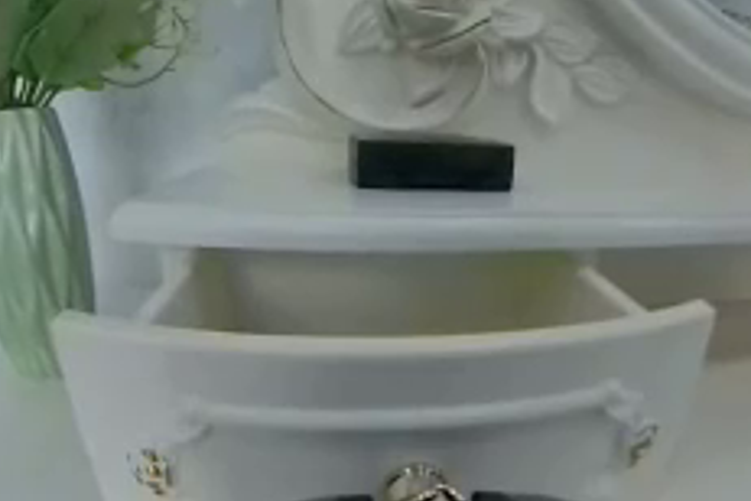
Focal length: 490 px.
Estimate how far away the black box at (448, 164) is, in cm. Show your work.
Real size ~ 6.4 cm
Opposite edges: (348, 161), (511, 166)
Size in pixels = sqrt((511 - 348)**2 + (166 - 161)**2) = 163 px
Distance = focal length * real size / size in pixels = 490 * 6.4 / 163 = 19.2 cm
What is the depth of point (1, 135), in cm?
16.5
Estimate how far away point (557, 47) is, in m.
0.271
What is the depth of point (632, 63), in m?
0.279
